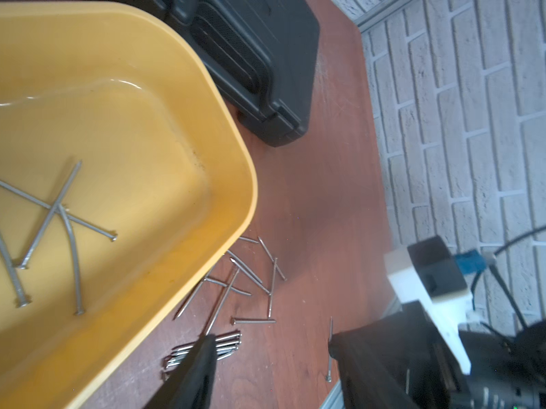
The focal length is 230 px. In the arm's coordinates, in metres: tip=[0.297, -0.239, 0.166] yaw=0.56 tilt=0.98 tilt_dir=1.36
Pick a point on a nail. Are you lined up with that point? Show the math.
Nail: at (21, 266)
Going straight down, the gripper lands at: (152, 296)
Error right in the picture ≈ -0.080 m
Error up in the picture ≈ 0.027 m
Picture right, in the arm's axes = (cos(yaw), sin(yaw)) = (cos(0.56), sin(0.56)) = (0.847, 0.531)
Picture up, in the arm's axes = (-sin(yaw), cos(yaw)) = (-0.531, 0.847)
Move = error right × picture right + error up × picture up = -0.080 × (0.847, 0.531) + 0.027 × (-0.531, 0.847) = (-0.082, -0.020) m
Target = tip + move = (0.297, -0.239) + (-0.082, -0.020) = (0.215, -0.259) m
Length of the move = √((-0.082)² + (-0.020)²) = 0.084 m
Lined up (within 0.02 m)? 0.084 ≥ 0.02, so no
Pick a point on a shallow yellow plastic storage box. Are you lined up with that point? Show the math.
Shallow yellow plastic storage box: at (80, 81)
Going straight down, the gripper lands at: (152, 296)
Error right in the picture ≈ -0.066 m
Error up in the picture ≈ 0.155 m
Picture right, in the arm's axes = (cos(yaw), sin(yaw)) = (cos(0.56), sin(0.56)) = (0.847, 0.531)
Picture up, in the arm's axes = (-sin(yaw), cos(yaw)) = (-0.531, 0.847)
Move = error right × picture right + error up × picture up = -0.066 × (0.847, 0.531) + 0.155 × (-0.531, 0.847) = (-0.138, 0.096) m
Target = tip + move = (0.297, -0.239) + (-0.138, 0.096) = (0.159, -0.143) m
Length of the move = √((-0.138)² + 0.096²) = 0.168 m
Lined up (within 0.02 m)? 0.168 ≥ 0.02, so no
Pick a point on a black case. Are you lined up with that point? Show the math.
Black case: at (253, 40)
Going straight down, the gripper lands at: (152, 296)
Error right in the picture ≈ 0.052 m
Error up in the picture ≈ 0.230 m
Picture right, in the arm's axes = (cos(yaw), sin(yaw)) = (cos(0.56), sin(0.56)) = (0.847, 0.531)
Picture up, in the arm's axes = (-sin(yaw), cos(yaw)) = (-0.531, 0.847)
Move = error right × picture right + error up × picture up = 0.052 × (0.847, 0.531) + 0.230 × (-0.531, 0.847) = (-0.078, 0.222) m
Target = tip + move = (0.297, -0.239) + (-0.078, 0.222) = (0.219, -0.017) m
Length of the move = √((-0.078)² + 0.222²) = 0.235 m
Lined up (within 0.02 m)? 0.235 ≥ 0.02, so no
